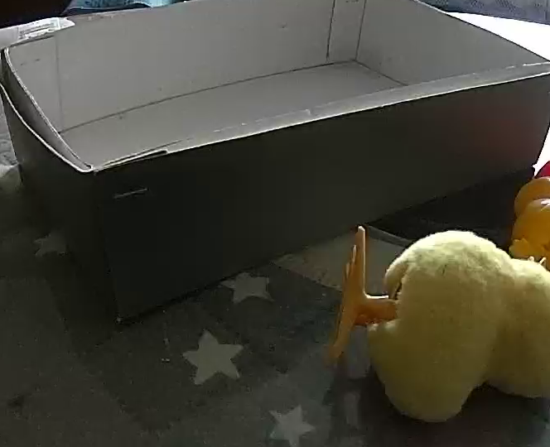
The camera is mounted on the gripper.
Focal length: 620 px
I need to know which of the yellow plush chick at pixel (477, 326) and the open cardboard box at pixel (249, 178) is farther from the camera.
The open cardboard box
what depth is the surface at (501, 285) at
About 192 millimetres
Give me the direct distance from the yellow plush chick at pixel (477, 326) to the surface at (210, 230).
About 112 millimetres
